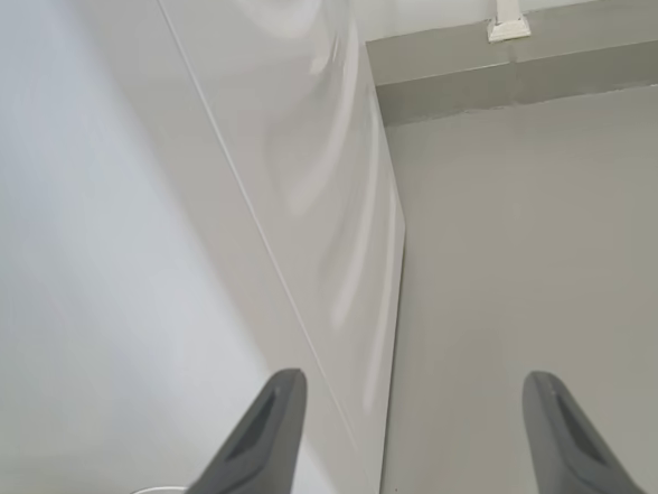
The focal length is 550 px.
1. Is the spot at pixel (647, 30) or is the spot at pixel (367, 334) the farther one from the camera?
the spot at pixel (647, 30)
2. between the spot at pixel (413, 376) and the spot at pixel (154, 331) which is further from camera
the spot at pixel (413, 376)
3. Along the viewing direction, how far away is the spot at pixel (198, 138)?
22.5 centimeters
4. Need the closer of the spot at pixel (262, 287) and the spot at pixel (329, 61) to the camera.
the spot at pixel (262, 287)
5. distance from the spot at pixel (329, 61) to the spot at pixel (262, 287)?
22.0 centimeters
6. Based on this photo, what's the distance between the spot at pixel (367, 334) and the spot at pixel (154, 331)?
21.8 centimeters
